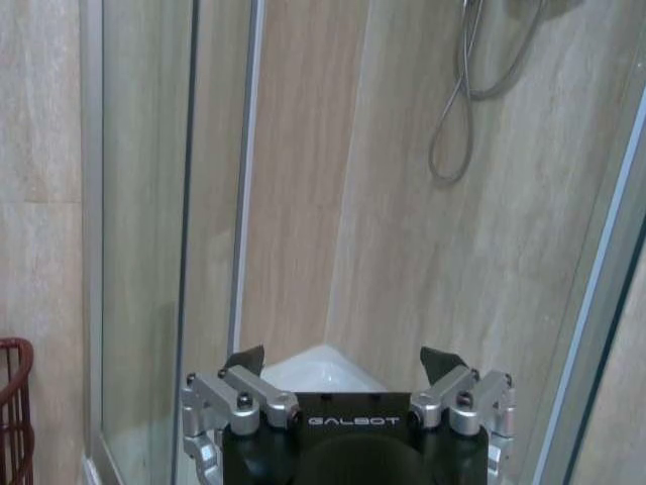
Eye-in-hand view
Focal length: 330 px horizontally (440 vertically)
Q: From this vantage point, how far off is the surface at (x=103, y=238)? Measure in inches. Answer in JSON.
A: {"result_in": 27.3}
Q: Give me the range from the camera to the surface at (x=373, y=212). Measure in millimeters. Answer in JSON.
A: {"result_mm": 1214}
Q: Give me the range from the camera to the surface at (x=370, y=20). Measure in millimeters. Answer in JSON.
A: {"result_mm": 1201}
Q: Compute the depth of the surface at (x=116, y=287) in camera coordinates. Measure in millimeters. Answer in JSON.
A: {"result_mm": 682}
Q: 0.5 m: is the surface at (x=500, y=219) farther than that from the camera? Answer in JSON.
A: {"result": true}
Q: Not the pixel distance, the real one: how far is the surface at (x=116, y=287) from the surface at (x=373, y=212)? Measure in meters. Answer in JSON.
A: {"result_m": 0.826}
